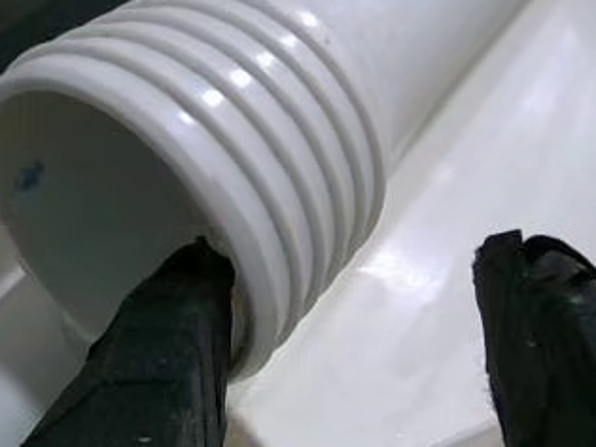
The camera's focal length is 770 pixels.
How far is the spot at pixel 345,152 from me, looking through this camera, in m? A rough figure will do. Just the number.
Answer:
0.10
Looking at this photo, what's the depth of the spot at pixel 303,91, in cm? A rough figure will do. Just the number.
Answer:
9
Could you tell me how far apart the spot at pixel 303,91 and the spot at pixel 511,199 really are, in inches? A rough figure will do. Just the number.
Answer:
5
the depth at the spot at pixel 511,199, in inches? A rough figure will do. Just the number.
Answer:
8
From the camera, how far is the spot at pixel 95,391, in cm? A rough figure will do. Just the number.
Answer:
7
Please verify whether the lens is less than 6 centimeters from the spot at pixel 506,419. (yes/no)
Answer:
No
